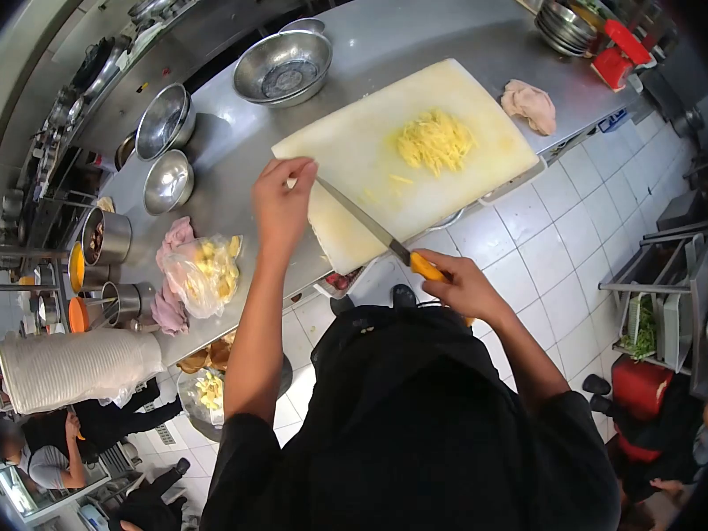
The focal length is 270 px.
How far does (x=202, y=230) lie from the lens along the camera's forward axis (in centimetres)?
58.4

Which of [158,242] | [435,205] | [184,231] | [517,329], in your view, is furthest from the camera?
[158,242]

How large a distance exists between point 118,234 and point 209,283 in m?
0.456

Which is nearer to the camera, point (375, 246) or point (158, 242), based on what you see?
point (375, 246)

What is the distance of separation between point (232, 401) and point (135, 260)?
60.3 centimetres

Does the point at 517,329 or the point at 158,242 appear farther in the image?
the point at 158,242

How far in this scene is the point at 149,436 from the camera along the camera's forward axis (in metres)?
1.518

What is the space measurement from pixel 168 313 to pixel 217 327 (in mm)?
142

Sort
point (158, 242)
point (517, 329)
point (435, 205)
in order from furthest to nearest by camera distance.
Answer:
point (158, 242) > point (435, 205) > point (517, 329)

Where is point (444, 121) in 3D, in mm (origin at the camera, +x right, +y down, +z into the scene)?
(170, -266, 433)

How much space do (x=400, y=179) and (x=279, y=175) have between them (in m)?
0.239

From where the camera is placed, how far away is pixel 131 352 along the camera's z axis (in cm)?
45.8

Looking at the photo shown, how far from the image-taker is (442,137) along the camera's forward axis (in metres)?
0.430

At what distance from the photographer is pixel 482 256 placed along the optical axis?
1.281 metres

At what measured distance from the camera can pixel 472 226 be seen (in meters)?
1.266

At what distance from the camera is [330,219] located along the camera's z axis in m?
0.483

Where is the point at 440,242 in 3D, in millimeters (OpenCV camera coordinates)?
(437, -114, 1315)

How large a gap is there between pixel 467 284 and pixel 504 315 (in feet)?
0.230

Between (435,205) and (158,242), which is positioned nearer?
(435,205)

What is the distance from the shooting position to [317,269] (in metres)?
0.523

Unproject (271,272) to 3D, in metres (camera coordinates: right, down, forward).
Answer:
(-0.098, 0.008, 0.312)

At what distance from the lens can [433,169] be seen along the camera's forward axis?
45.9 cm

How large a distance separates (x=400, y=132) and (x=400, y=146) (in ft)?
0.110
